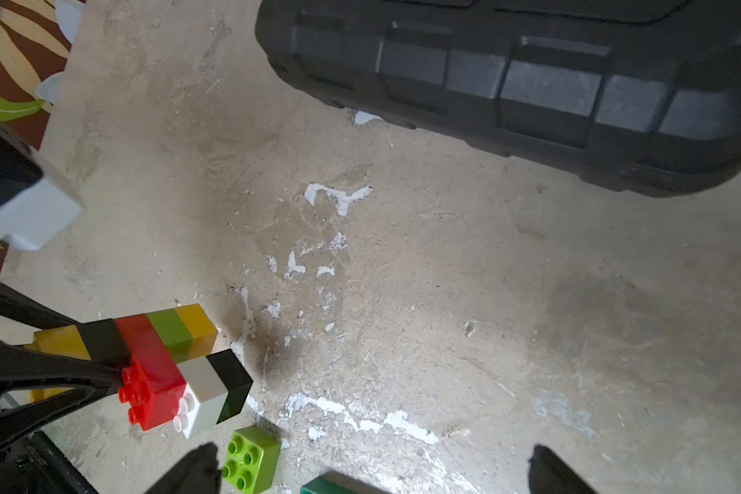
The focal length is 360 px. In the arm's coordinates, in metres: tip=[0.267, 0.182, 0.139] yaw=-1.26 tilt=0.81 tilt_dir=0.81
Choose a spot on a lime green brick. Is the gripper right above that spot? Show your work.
Lime green brick: at (254, 449)
Where the gripper would land: (468, 406)
Error right in the image ≈ -0.145 m
Error up in the image ≈ -0.034 m
Image right, in the arm's axes = (cos(yaw), sin(yaw)) = (cos(-1.26), sin(-1.26)) = (0.306, -0.952)
Image up, in the arm's axes = (-sin(yaw), cos(yaw)) = (0.952, 0.306)
Move = error right × image right + error up × image up = -0.145 × (0.306, -0.952) + (-0.034) × (0.952, 0.306) = (-0.077, 0.128) m
Target = tip + move = (0.267, 0.182) + (-0.077, 0.128) = (0.190, 0.310) m
Length of the move = √((-0.077)² + 0.128²) = 0.149 m
Lined up (within 0.02 m)? 0.149 ≥ 0.02, so no
